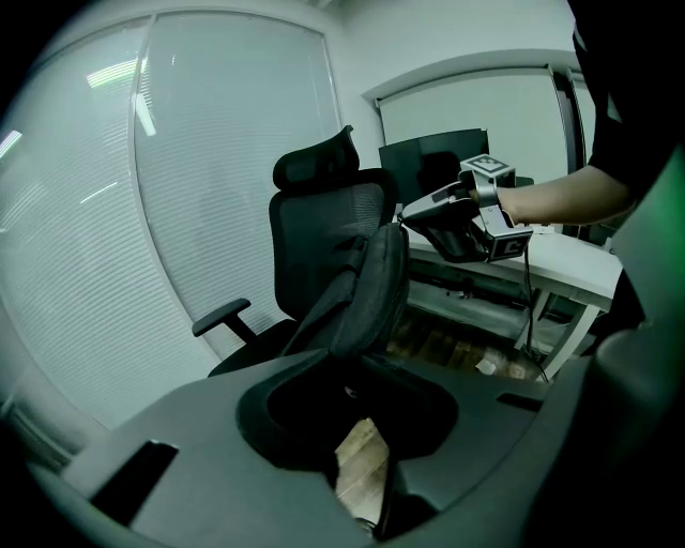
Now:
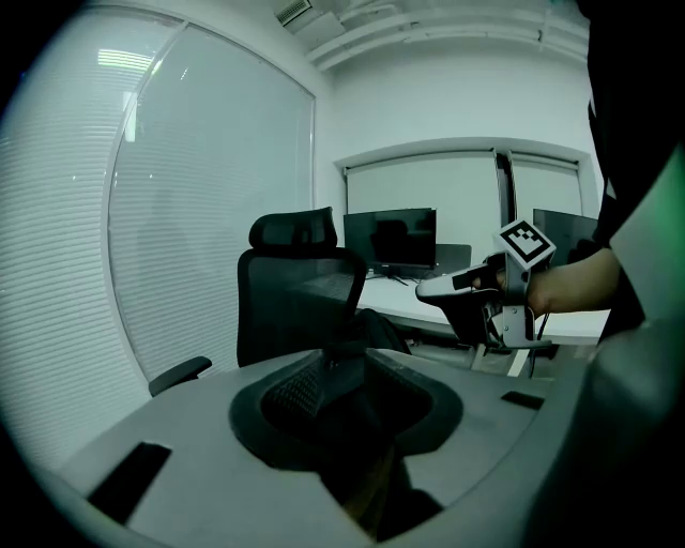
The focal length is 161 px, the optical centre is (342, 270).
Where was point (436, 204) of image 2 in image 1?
[485, 125]
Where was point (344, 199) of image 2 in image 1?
[380, 132]
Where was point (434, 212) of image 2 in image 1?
[484, 133]
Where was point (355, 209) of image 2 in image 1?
[393, 139]
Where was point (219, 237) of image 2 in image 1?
[250, 189]
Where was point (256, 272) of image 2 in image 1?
[288, 214]
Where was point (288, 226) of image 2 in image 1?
[310, 159]
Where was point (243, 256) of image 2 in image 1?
[273, 200]
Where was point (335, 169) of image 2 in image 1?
[365, 102]
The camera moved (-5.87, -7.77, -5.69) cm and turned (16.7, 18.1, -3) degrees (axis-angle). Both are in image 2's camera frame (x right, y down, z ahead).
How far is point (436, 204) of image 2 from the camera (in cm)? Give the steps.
In image 1: (485, 125)
Lens distortion: too large to triangulate
Estimated depth ≈ 117.4 cm
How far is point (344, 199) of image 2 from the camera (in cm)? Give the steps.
In image 1: (380, 132)
Lens distortion: too large to triangulate
Estimated depth ≈ 158.9 cm
